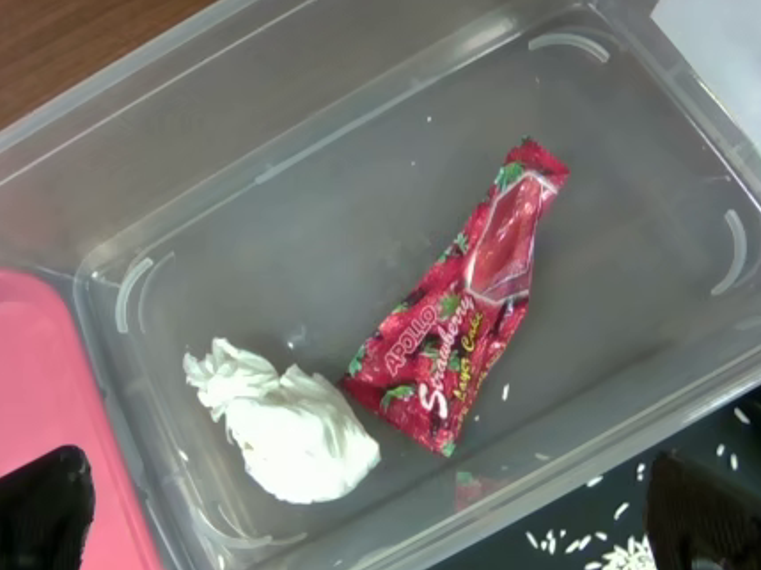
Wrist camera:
### Is the target, the red wrapper at (x=421, y=364), left or right of where the fingers are?
A) left B) right
B

### gripper pushed 0.07 meters where it points... still short of the red wrapper at (x=421, y=364)?
A) No B) Yes
B

